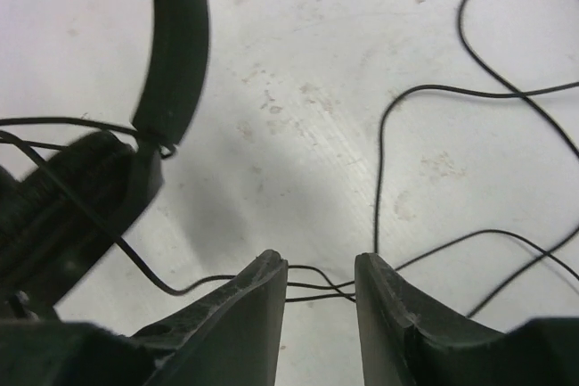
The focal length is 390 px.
To center on the small all-black headset at (28, 242), the arm must translate left.
The z-distance from the camera to the small all-black headset at (28, 242) is 11.8cm.
